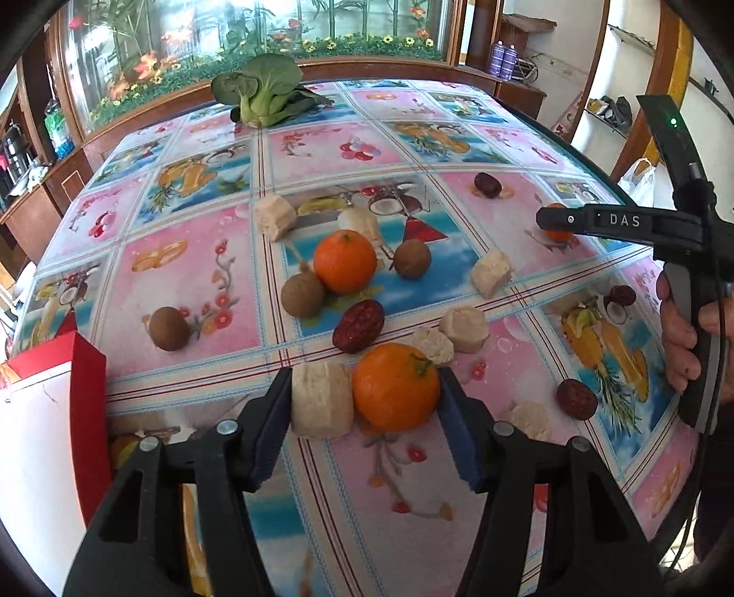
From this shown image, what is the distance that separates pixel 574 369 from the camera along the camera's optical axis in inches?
5.16

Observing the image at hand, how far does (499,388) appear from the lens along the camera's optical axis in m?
0.126

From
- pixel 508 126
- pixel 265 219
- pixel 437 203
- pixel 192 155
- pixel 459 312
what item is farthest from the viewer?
pixel 508 126

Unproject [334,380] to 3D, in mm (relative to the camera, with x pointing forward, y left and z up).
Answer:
(103, 11, -29)

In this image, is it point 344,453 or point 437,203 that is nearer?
point 344,453

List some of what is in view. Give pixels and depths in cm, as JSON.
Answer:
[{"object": "bok choy", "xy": [262, 92], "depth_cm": 25.8}, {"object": "pale cut chunk", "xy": [321, 401], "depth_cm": 9.7}, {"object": "fruit-print tablecloth", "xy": [193, 285], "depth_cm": 15.5}]

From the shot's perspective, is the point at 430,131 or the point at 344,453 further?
the point at 430,131

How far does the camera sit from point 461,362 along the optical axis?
135 millimetres

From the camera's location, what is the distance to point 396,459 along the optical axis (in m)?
0.107

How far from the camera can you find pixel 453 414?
8.5 cm

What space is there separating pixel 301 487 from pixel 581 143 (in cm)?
156.7

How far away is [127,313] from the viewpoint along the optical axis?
5.49 inches

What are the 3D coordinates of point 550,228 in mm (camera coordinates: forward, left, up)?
(179, -145, 58)

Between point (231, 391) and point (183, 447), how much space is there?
60mm

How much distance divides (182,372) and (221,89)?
340mm

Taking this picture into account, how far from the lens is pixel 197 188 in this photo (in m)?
0.216

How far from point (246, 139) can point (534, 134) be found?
46.3 centimetres

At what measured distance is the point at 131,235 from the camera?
18.1 cm
